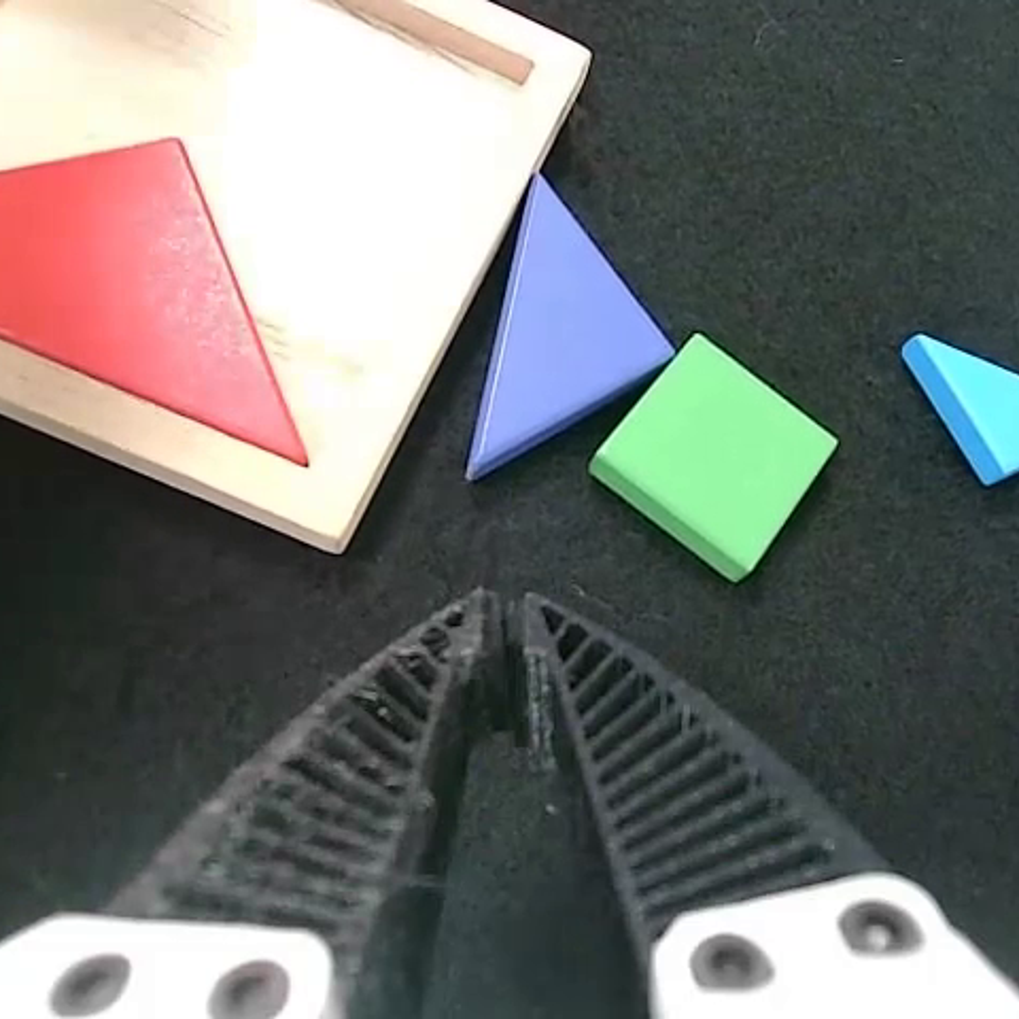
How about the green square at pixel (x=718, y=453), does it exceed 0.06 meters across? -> No.
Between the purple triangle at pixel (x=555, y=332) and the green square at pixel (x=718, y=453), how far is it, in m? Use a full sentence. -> Measured point to point, the green square at pixel (x=718, y=453) and the purple triangle at pixel (x=555, y=332) are 0.038 meters apart.
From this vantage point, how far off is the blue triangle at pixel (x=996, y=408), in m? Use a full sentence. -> The blue triangle at pixel (x=996, y=408) sits 0.199 meters from the camera.
